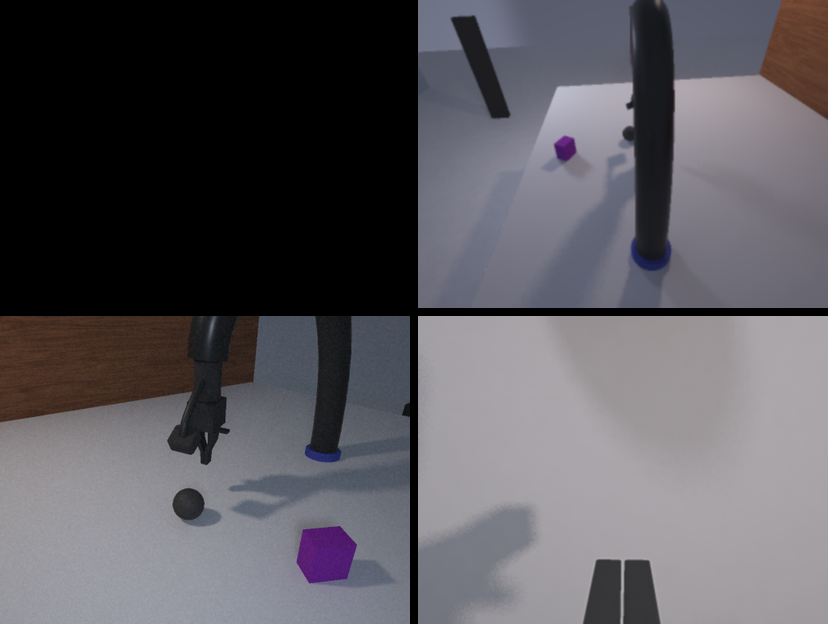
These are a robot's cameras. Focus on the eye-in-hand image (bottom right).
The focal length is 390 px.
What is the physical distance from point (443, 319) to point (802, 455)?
14.4 cm

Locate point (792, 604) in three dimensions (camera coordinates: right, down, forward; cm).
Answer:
(9.2, 7.3, 21.3)

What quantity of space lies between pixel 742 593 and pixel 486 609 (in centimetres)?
13.6

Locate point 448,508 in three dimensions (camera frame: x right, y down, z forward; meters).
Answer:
(-0.076, 0.017, 0.171)

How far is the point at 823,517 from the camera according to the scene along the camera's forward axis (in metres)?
0.178

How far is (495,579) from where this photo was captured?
0.197 meters

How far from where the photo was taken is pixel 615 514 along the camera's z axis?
0.175 m

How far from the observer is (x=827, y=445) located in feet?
0.513

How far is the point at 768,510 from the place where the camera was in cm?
17.5

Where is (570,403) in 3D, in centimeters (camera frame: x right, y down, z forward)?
(-1.9, -2.5, 14.4)

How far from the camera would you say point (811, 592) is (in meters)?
0.208

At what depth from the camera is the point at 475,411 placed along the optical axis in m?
0.146

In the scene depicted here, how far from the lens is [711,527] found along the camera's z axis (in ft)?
0.592

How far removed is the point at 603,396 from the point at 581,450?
0.083 ft

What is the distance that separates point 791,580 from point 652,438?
0.114 meters

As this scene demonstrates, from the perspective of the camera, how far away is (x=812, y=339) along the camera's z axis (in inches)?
5.21

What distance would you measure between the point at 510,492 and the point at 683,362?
0.295ft
